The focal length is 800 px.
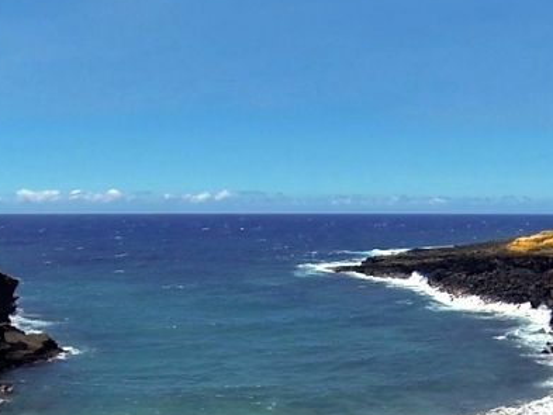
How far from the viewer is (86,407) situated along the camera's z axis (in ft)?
121

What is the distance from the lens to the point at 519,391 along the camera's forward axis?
40.9 m

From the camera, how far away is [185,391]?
130ft

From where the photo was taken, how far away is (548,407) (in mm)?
38176

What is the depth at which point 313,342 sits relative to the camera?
52.5 meters

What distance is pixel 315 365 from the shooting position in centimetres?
4598

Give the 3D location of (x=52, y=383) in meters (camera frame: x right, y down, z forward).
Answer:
(-11.77, 9.25, 41.33)

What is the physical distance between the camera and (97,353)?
161 feet

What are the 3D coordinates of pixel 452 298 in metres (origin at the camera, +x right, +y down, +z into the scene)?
(16.44, 8.67, 76.68)

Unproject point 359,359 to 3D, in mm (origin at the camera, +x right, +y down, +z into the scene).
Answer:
(4833, 8993, 47590)

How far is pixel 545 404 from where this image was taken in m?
38.7

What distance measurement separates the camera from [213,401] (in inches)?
1492
